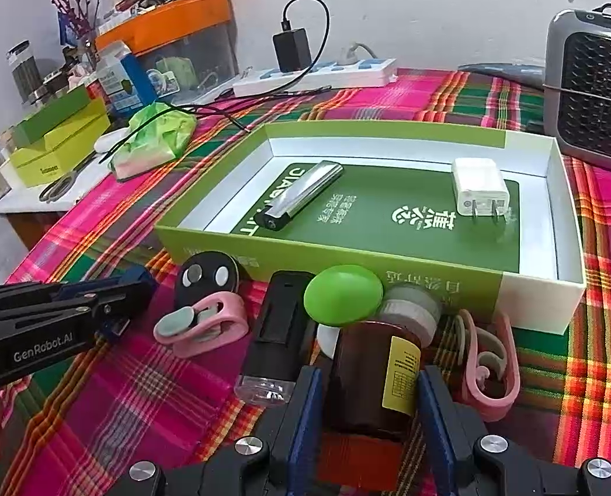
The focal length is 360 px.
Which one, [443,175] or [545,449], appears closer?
[545,449]

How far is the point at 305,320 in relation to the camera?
6.17 inches

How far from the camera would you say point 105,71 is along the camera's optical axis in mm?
600

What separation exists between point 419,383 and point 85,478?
0.177 metres

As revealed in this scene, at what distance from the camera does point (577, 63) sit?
184mm

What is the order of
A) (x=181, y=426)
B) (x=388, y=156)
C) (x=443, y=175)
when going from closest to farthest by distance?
(x=181, y=426) → (x=443, y=175) → (x=388, y=156)

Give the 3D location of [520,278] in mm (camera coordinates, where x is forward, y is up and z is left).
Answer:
(123, -11, -84)

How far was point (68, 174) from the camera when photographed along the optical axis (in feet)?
1.703

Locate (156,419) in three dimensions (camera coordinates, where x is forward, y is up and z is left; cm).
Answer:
(15.4, -8.2, 7.8)

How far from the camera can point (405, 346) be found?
0.377 ft

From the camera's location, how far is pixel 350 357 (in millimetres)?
114

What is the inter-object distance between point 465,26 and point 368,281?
0.595 m

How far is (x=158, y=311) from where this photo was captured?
212mm

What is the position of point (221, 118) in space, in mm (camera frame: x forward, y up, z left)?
(477, 183, 123)

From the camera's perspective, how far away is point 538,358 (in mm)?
127

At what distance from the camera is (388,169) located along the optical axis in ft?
0.867

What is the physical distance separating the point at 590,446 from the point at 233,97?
633 mm

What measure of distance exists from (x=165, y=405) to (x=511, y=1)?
0.702 metres

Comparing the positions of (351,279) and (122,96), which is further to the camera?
(122,96)

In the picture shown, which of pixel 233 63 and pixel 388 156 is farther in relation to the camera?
pixel 233 63

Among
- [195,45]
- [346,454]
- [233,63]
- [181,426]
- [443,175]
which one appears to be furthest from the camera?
[233,63]

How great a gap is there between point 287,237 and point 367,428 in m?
0.146

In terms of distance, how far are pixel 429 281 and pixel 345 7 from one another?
2.117 ft
